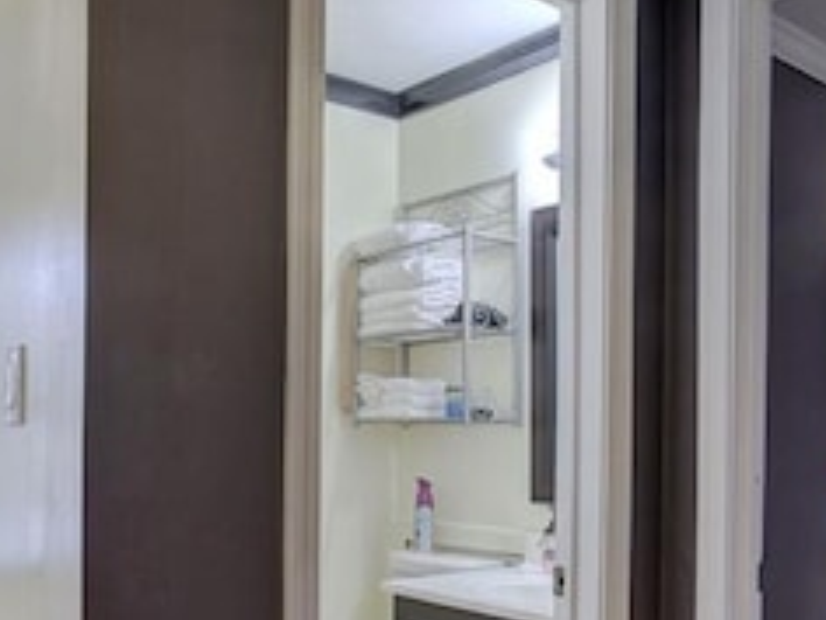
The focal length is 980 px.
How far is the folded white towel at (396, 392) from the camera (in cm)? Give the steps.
Edge pixels: (355, 389), (446, 397)
Actual span ≈ 30.4 cm
Apparent span = √((446 - 355)² + (397 - 389)²) = 91 px
Depth = focal length × actual span / apparent span = 980 × 30.4 / 91 = 327.4 cm
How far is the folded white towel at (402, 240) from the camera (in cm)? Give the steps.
Edge pixels: (347, 254), (456, 227)
Actual span ≈ 37.8 cm
Apparent span = √((456 - 347)² + (254 - 227)²) = 112 px
Depth = focal length × actual span / apparent span = 980 × 37.8 / 112 = 330.8 cm
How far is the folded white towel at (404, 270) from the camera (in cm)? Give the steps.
Edge pixels: (359, 276), (462, 264)
Actual span ≈ 34.1 cm
Apparent span = √((462 - 359)² + (276 - 264)²) = 104 px
Depth = focal length × actual span / apparent span = 980 × 34.1 / 104 = 321.3 cm
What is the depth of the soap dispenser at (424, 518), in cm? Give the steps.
Edge pixels: (425, 477), (423, 552)
Actual span ≈ 26.1 cm
Apparent span = √((425 - 423)² + (552 - 477)²) = 75 px
Depth = focal length × actual span / apparent span = 980 × 26.1 / 75 = 341.0 cm
